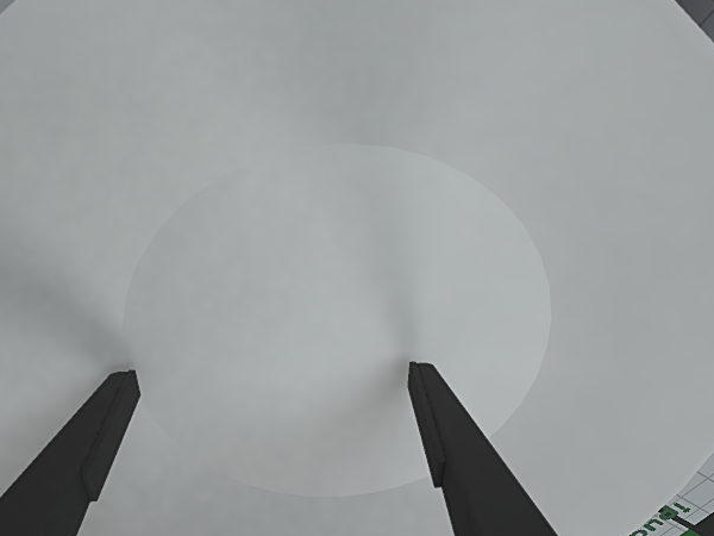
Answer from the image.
closest between the spot at pixel (402, 248) and the spot at pixel (481, 378): the spot at pixel (402, 248)
camera range to the spot at pixel (494, 317): 141 millimetres
nearest to cam (the spot at pixel (69, 272)|the spot at pixel (381, 444)): the spot at pixel (69, 272)
the plate at pixel (332, 248) depth (from camera): 126 millimetres
the spot at pixel (713, 22) distance from viewpoint: 115 millimetres
the spot at pixel (320, 388) depth (from camera): 147 millimetres
